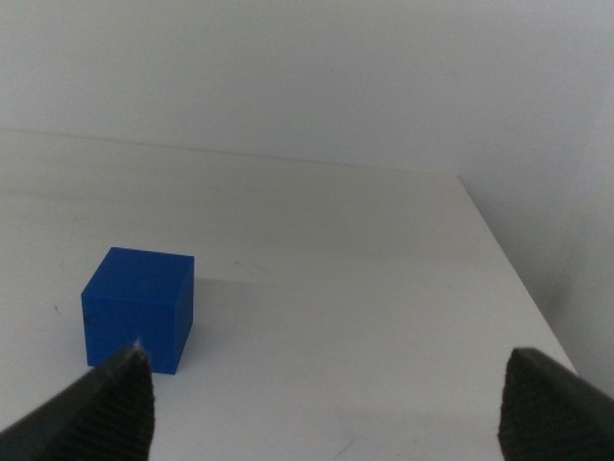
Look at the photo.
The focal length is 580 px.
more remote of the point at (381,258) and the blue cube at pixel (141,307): the point at (381,258)
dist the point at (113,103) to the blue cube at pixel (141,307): 15 inches
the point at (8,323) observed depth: 14 inches
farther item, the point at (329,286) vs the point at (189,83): the point at (189,83)
